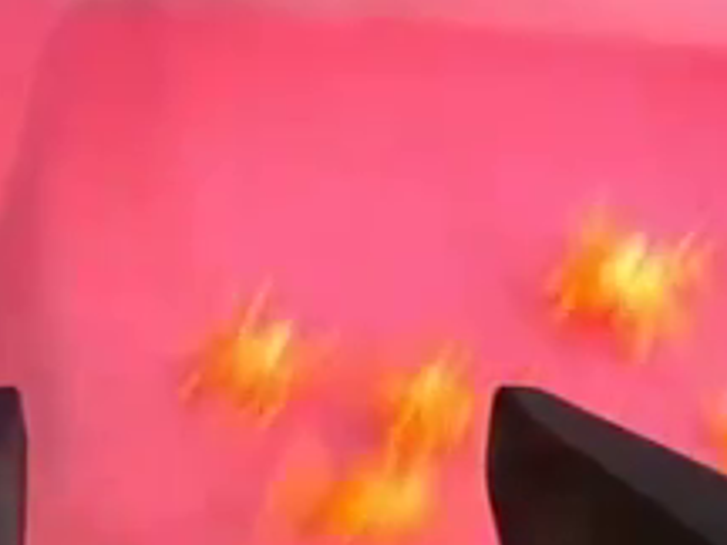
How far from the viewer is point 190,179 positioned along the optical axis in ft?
0.796

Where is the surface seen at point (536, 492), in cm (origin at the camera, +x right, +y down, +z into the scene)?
(1.4, 1.9, 9.8)

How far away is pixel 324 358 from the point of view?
21.8 centimetres

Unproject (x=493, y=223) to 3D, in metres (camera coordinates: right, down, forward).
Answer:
(0.027, -0.011, 0.246)

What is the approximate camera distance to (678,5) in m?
0.284

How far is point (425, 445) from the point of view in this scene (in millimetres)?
209

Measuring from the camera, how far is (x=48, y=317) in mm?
214

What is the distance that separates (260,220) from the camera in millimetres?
238

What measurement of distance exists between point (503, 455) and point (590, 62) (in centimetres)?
19.5

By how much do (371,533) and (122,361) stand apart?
58 mm

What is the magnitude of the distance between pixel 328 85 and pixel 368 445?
0.324 feet

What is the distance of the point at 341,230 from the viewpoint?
9.42 inches

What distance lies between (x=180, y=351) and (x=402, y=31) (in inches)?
4.42

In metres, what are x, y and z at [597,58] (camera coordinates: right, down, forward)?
(0.056, -0.053, 0.284)

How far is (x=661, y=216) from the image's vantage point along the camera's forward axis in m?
0.252

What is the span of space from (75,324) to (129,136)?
0.055m

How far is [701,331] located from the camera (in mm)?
234

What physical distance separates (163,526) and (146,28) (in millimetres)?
135
